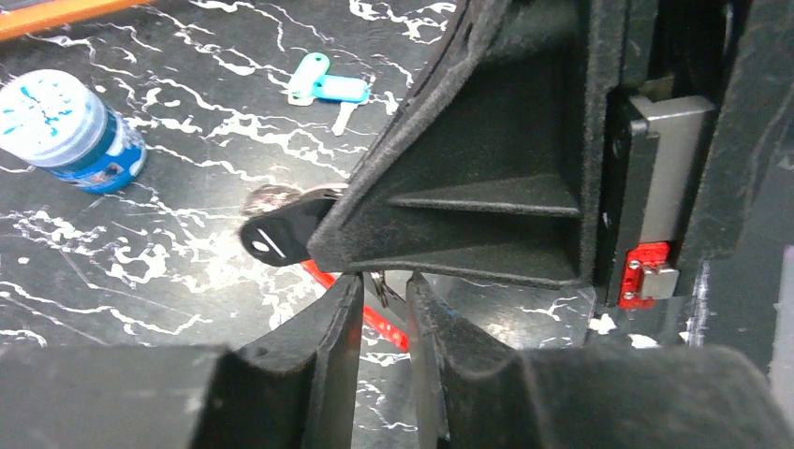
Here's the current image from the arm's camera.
Input: Say someone nudges the black key fob straight toward the middle of the picture. Would it slide left or right?
Output: right
Input: Would the black key fob have a bigger row number than the blue-tagged key near x=345, y=89 in an image array where row 0 is the top?
Output: yes
Input: If this scene were split into depth-ordered layers for compositing, would the layer for the blue-tagged key near x=345, y=89 sit above the layer for the black key fob?
Output: no
Input: Under the rule 'ignore the black key fob unless it is the farther of it and the blue-tagged key near x=345, y=89 from the lens', is the black key fob ignored?
Output: yes
Input: Relative to the black key fob, is the camera's pointing error a leftward one?
Output: no
